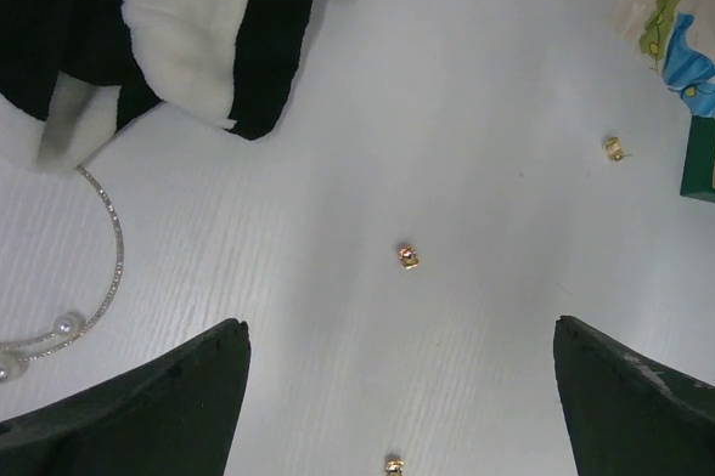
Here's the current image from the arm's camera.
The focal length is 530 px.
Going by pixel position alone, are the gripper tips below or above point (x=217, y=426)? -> Above
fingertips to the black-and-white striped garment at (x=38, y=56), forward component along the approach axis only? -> 12.7 cm
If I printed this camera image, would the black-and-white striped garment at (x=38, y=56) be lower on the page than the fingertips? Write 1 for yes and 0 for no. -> 0
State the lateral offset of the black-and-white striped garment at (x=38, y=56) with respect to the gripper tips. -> Left: 15.1 cm
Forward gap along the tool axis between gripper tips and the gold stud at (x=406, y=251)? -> 11.4 cm
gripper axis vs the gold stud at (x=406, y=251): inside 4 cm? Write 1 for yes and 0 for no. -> 0
